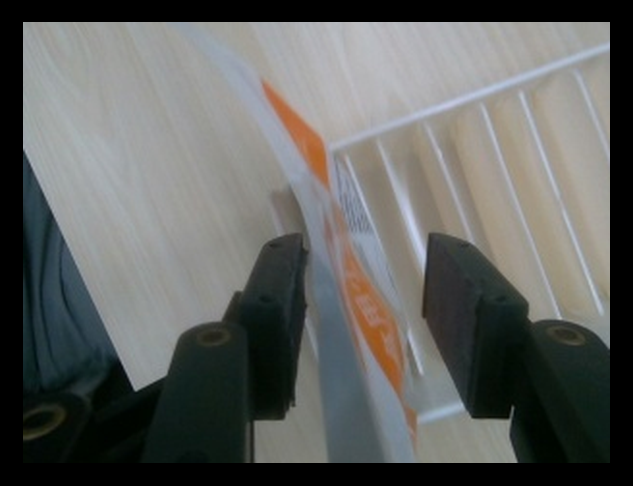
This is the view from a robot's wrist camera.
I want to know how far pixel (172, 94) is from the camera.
12 inches

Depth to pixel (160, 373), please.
12 inches

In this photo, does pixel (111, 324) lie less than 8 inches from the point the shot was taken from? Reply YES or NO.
NO

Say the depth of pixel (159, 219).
12 inches

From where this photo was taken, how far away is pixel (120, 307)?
12 inches

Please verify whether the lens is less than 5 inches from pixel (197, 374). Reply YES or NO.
YES

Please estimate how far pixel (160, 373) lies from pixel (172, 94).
8 inches

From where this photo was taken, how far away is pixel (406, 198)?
11 inches

